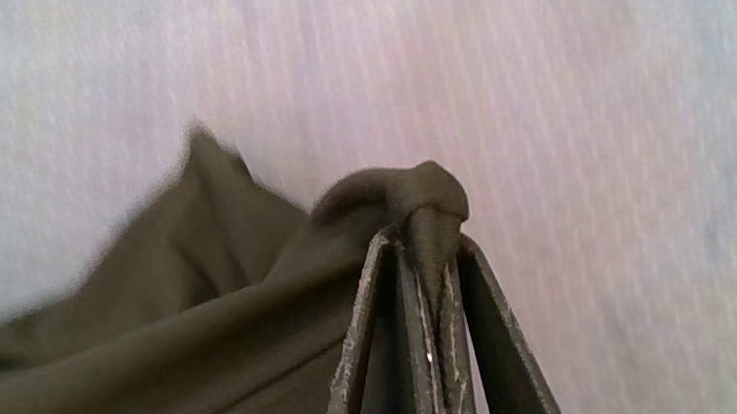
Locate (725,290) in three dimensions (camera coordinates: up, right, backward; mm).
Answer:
(-24, 100, -174)

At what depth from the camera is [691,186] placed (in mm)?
188

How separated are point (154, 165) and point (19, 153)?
49 mm

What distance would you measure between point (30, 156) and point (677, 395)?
0.705 feet

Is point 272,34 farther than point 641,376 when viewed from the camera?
Yes

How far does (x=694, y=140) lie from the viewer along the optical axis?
0.636 ft

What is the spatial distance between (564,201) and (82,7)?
186mm

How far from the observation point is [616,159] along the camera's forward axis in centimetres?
19.4

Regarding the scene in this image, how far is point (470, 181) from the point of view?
0.196m

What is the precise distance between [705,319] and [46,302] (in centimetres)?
19.3

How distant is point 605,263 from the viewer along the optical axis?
181 mm

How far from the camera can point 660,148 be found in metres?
0.194

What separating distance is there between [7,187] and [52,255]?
32mm

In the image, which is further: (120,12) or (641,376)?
(120,12)

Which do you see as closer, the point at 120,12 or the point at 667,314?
the point at 667,314

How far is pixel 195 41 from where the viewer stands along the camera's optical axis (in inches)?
8.97

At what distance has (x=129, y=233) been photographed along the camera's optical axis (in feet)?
0.643

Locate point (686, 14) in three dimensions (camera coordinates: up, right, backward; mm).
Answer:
(63, 105, -212)

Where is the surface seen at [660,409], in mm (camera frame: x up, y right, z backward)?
(-54, 78, -162)

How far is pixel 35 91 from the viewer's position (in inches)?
8.88
